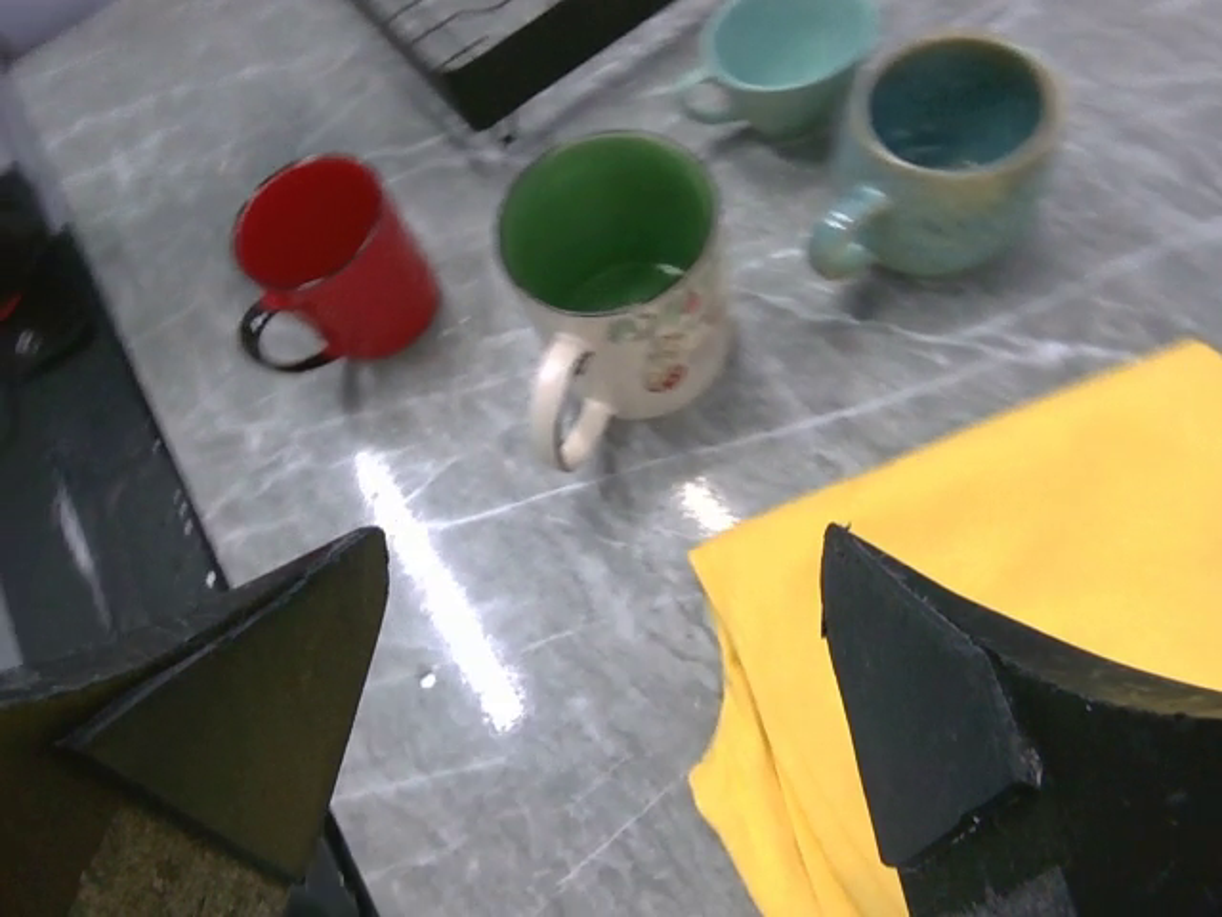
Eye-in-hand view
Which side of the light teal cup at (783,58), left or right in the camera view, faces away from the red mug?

right

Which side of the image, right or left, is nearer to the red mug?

left

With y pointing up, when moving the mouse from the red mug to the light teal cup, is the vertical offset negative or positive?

positive

